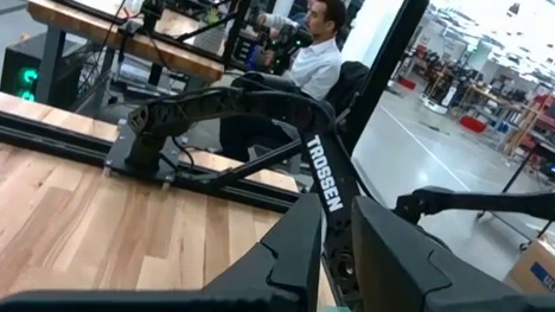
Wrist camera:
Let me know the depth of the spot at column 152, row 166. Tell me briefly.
The spot at column 152, row 166 sits about 2.5 ft away.
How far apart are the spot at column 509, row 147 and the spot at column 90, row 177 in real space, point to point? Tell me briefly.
~18.0 ft
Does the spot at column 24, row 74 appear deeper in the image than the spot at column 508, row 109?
No
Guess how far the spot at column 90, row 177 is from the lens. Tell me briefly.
The camera is 2.3 ft from the spot at column 90, row 177.
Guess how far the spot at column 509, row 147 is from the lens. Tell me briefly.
The camera is 16.3 ft from the spot at column 509, row 147.
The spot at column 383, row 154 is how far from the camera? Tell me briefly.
Depth: 13.5 ft.
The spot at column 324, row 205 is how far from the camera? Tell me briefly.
The spot at column 324, row 205 sits about 1.5 ft away.
